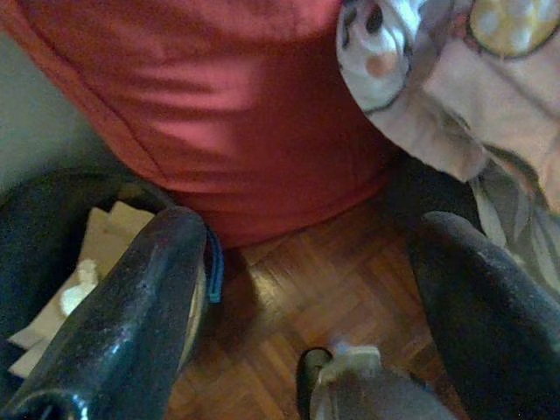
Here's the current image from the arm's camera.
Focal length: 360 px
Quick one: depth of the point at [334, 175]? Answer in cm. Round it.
48 centimeters
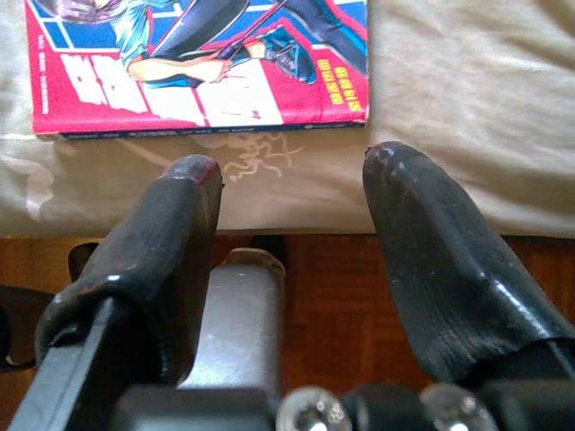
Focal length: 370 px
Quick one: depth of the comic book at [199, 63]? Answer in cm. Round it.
21 centimeters
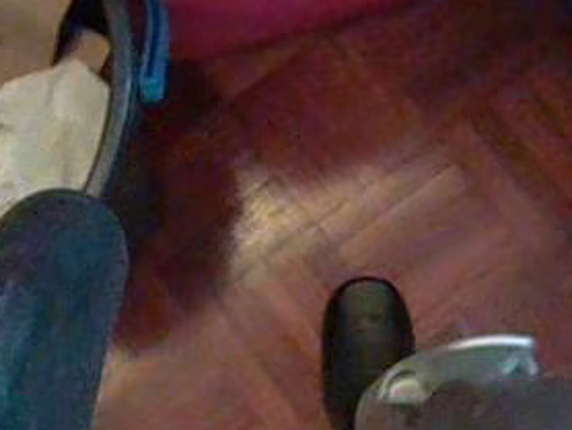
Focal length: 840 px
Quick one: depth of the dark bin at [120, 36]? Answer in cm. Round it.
42 centimeters
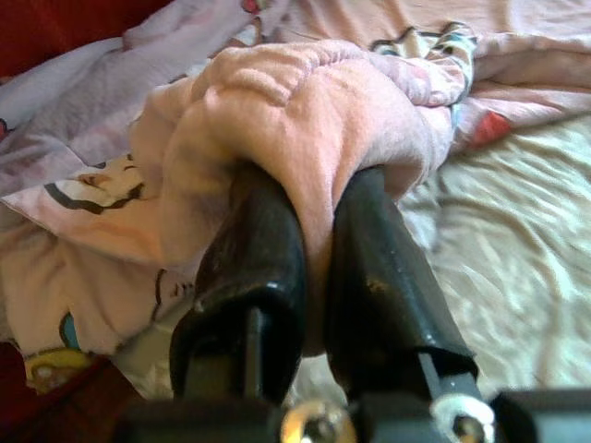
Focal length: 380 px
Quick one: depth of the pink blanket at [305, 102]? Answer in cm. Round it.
7 centimeters
